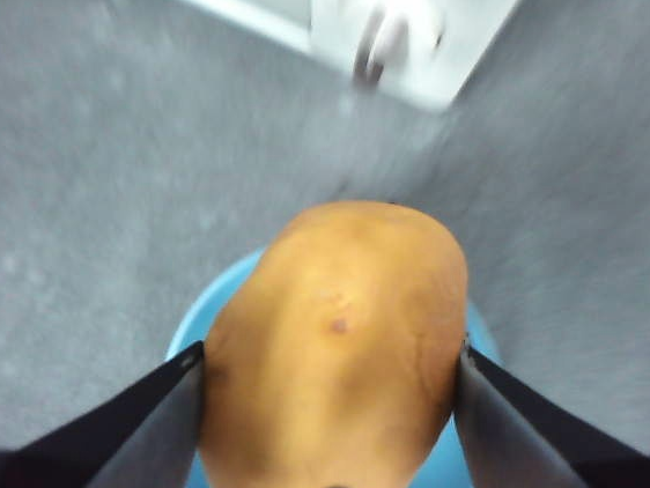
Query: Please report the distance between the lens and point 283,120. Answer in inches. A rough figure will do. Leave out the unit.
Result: 10
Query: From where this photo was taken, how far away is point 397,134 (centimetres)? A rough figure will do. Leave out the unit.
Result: 25
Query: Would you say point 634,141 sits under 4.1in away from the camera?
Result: No.
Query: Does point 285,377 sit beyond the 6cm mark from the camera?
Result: Yes.
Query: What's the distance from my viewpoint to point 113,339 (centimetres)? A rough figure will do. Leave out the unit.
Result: 24
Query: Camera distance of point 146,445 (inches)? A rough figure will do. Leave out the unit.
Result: 4
